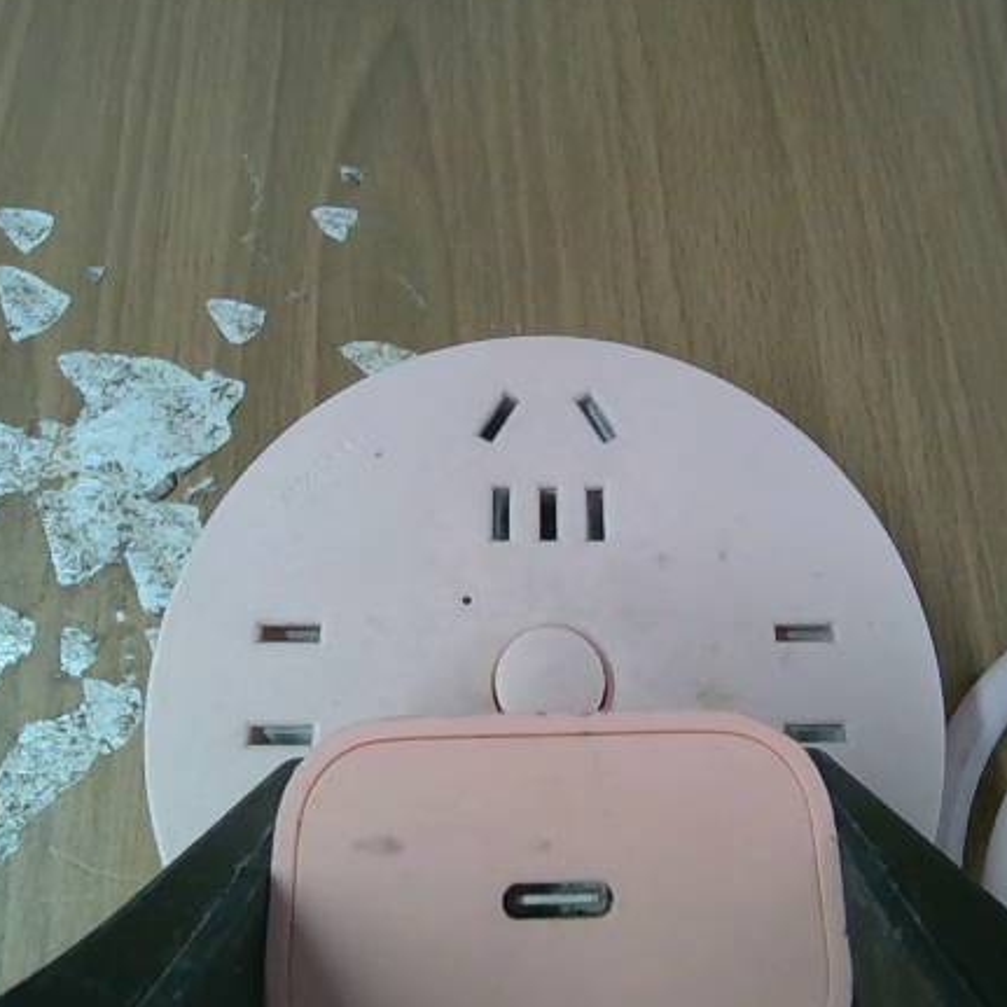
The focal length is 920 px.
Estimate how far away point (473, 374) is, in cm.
13.1
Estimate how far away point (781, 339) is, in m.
0.17
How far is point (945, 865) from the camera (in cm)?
6.6
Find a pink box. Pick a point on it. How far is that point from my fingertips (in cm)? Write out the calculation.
Where the fingertips would meet: at (555, 808), depth ≈ 9.6 cm
Pink box: at (559, 889), depth ≈ 7.1 cm
Ahead = object depth − fingertip depth = 7.1 − 9.6 = -2.5 cm
Right of the fingertips ≈ 0.0 cm
Down from the fingertips ≈ -0.2 cm
Straight-line distance = √(ahead² + right² + down²) = √((-2.5)² + 0.0² + (-0.2)²) = 2.5 cm
